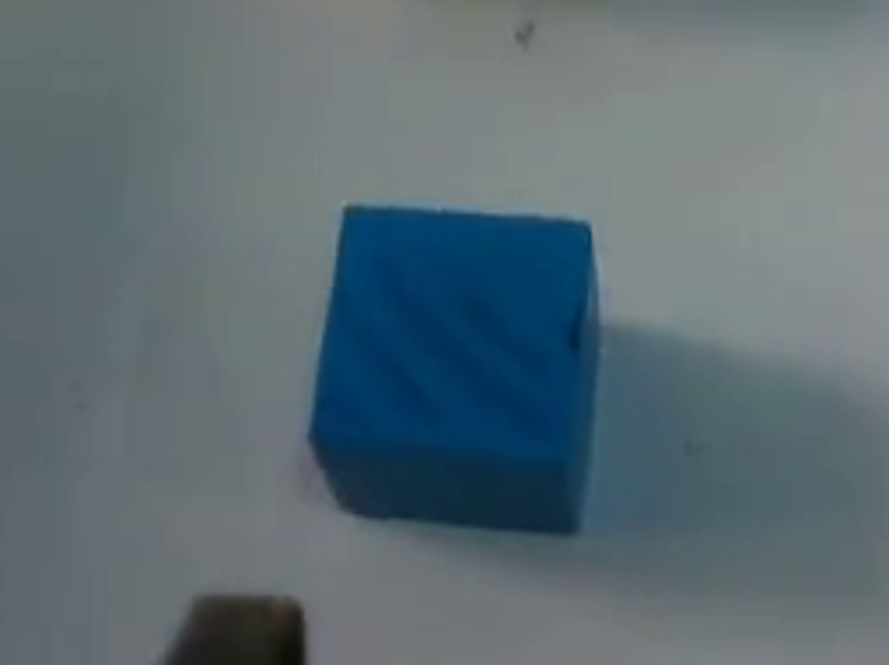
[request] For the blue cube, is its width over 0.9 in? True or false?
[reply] True
